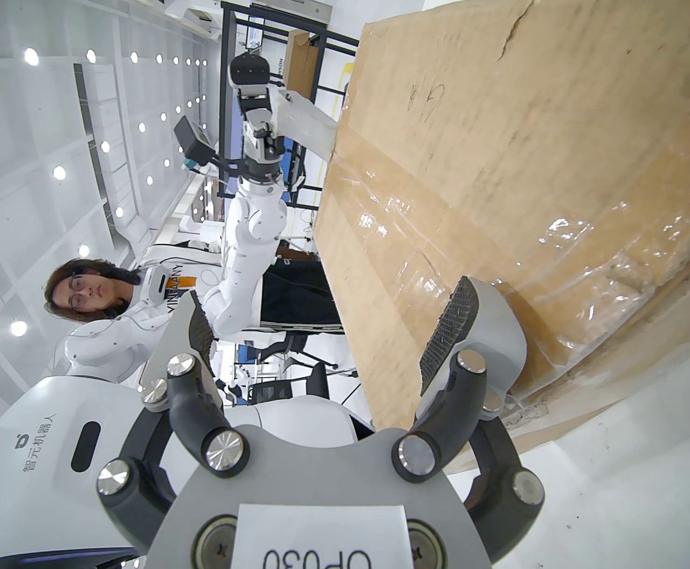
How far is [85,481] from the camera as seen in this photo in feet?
1.07

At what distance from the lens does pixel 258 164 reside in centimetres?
42.5

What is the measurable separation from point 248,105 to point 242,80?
3.3cm

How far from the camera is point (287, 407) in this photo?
20.80 inches

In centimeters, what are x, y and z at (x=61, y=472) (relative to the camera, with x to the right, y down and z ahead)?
(-36.7, 26.9, 31.8)

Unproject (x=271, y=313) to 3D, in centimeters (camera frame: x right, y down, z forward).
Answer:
(-22.4, 14.2, 97.8)

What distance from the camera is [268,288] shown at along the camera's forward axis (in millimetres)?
997

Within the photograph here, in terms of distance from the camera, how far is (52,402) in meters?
0.37

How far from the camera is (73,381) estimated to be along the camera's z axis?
0.41 metres

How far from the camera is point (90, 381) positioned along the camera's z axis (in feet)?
1.39

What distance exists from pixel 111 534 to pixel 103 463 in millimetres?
94

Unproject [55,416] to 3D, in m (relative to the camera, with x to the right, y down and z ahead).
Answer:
(-0.410, 0.211, 0.358)

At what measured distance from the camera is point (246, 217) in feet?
1.67

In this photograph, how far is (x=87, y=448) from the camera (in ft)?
1.15
